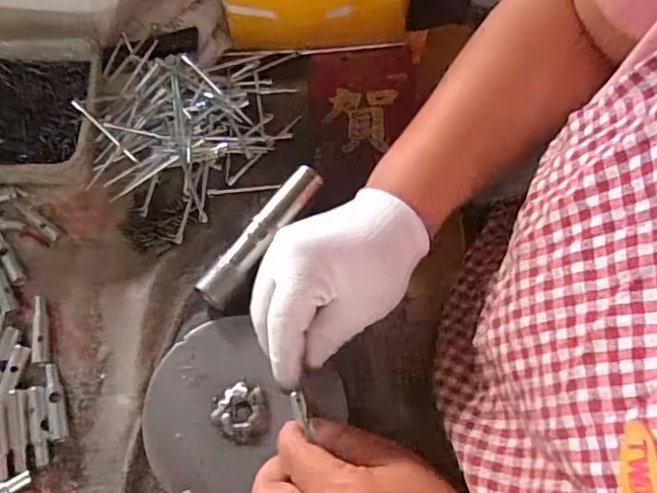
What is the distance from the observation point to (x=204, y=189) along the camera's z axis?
1.459 feet

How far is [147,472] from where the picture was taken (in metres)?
0.355

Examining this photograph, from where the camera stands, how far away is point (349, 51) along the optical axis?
0.516 m

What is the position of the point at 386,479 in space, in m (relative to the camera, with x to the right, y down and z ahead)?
(0.028, 0.117, 0.300)

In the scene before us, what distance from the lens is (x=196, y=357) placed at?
0.381 meters

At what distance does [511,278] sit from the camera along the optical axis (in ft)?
0.980

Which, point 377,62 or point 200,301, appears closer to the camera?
point 200,301

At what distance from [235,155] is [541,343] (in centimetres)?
28.0

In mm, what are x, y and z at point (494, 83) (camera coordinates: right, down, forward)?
(103, -103, 378)

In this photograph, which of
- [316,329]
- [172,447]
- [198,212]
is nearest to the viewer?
[316,329]

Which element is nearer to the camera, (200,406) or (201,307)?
(200,406)

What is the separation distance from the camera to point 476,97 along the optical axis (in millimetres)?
379

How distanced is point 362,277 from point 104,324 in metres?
0.197

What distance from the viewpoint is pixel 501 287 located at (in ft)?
1.009

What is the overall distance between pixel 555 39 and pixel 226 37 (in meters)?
0.278

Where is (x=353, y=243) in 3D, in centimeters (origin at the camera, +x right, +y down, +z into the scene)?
(1.3, -0.2, 32.3)

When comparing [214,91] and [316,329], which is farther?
[214,91]

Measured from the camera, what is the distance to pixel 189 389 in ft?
1.219

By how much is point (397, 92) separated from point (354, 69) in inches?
1.86

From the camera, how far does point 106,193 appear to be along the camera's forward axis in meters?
0.443

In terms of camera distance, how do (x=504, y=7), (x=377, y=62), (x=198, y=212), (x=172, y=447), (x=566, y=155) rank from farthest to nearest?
(x=377, y=62) > (x=198, y=212) > (x=504, y=7) > (x=172, y=447) > (x=566, y=155)

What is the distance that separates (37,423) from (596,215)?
0.342 meters

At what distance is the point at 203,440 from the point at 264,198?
0.183 meters
